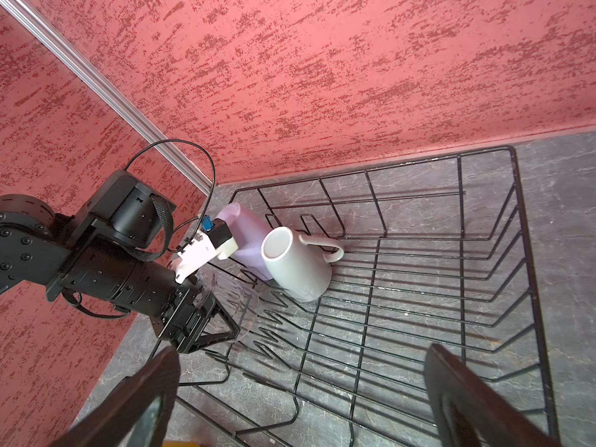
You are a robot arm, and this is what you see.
point 433,360/point 595,394 closer to camera = Point 433,360.
point 46,416 distance from point 593,288 = 100.5 centimeters.
point 193,272 distance from point 433,360 = 31.2 centimeters.
